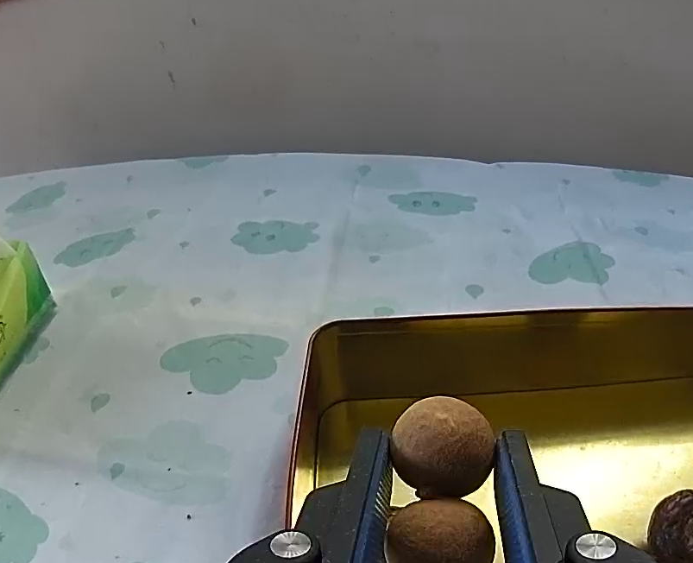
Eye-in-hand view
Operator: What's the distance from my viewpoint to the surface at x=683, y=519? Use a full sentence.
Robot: The surface at x=683, y=519 appears at a camera distance of 0.15 m.
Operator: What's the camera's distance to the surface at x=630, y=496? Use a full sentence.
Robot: Along the camera's viewing axis, the surface at x=630, y=496 is 0.19 m out.
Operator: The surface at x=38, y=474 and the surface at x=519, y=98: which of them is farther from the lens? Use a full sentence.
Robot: Depth comparison of the surface at x=38, y=474 and the surface at x=519, y=98: the farther is the surface at x=519, y=98.
